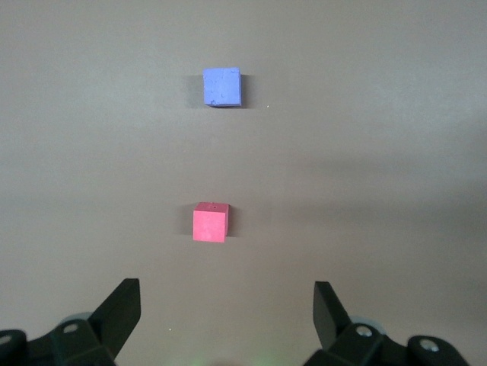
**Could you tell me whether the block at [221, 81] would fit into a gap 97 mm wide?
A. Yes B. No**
A.

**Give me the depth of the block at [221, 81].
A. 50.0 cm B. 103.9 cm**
A.

